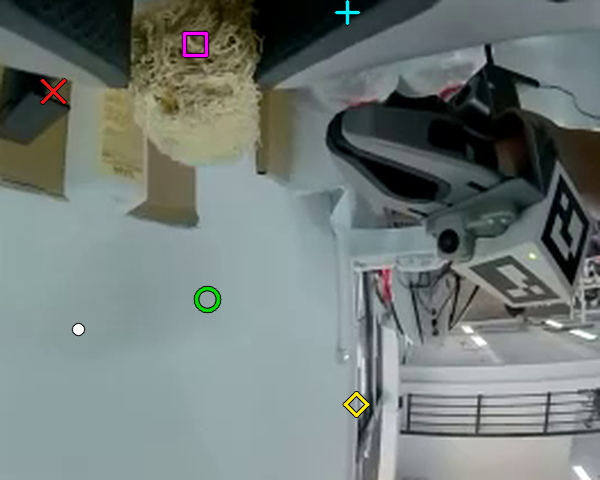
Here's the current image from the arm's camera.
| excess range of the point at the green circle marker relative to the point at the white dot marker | 0.328 m |
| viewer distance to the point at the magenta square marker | 0.078 m |
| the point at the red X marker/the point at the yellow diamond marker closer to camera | the point at the red X marker |
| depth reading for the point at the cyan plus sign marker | 0.058 m |
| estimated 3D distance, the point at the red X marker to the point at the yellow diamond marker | 2.284 m |
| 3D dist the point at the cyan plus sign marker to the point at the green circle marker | 0.738 m |
